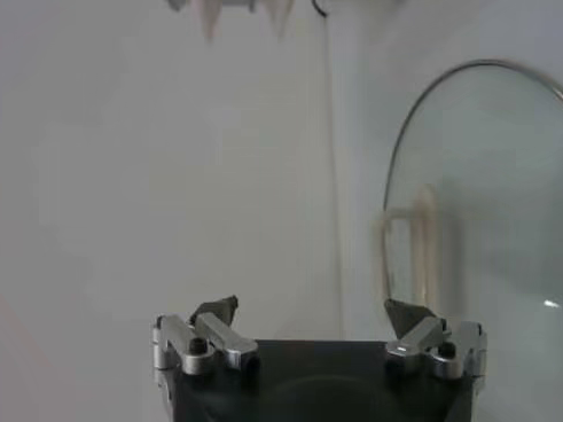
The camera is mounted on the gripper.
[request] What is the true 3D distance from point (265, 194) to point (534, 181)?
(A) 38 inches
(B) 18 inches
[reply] B
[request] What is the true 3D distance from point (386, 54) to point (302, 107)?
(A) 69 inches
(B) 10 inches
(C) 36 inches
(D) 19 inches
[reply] B
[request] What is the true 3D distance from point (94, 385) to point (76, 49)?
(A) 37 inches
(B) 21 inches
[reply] B
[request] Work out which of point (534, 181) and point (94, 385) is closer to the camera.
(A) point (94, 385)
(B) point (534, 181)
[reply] B
